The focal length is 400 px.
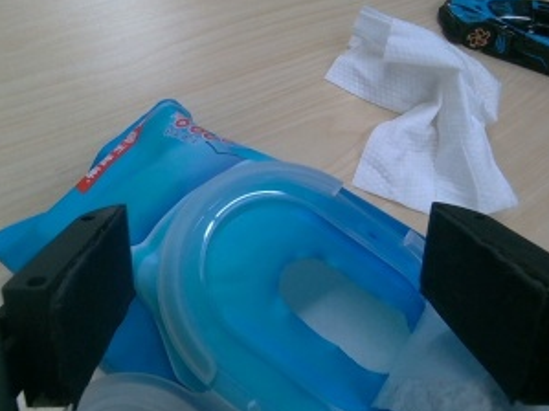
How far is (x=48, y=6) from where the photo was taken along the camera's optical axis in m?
0.272

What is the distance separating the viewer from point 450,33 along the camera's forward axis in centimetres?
35.2

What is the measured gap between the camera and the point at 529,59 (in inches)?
13.64

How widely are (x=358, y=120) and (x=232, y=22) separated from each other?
0.125 meters

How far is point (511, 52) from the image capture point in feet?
1.135

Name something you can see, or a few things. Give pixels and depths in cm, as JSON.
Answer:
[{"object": "loose wipe", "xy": [426, 120], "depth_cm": 26.8}]

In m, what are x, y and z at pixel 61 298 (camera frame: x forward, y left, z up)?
(0.062, 0.035, -0.015)

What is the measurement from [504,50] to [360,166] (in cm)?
19.2

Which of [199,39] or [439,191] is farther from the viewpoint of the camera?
[199,39]

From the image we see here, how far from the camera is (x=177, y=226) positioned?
0.127 metres

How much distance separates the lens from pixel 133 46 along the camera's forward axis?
0.270 meters

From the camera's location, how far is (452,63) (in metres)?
0.256

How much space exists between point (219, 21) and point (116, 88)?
0.105 meters

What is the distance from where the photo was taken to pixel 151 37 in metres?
0.279

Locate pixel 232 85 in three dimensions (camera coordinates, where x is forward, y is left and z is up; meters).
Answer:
(0.272, 0.030, 0.083)

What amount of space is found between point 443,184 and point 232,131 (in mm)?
139

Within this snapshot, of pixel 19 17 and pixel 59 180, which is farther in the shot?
pixel 19 17

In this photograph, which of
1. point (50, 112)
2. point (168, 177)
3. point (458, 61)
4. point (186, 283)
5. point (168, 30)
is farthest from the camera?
point (168, 30)
